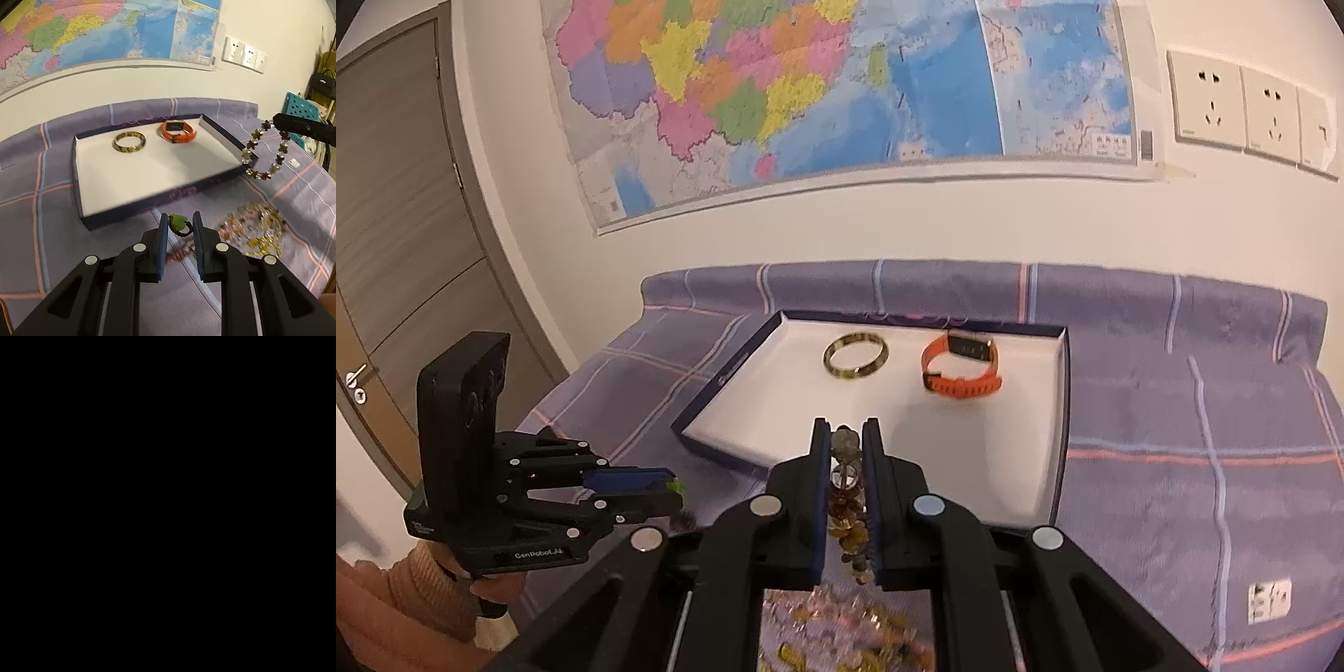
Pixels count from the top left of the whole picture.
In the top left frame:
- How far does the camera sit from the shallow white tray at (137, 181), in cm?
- About 23.2 cm.
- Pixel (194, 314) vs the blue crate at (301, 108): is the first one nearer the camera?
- Yes.
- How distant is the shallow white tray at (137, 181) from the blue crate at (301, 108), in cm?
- About 94.4 cm.
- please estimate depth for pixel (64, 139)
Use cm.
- About 31.2 cm.
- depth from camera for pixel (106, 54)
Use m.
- About 0.265 m.
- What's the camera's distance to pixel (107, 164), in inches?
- About 9.9 in.
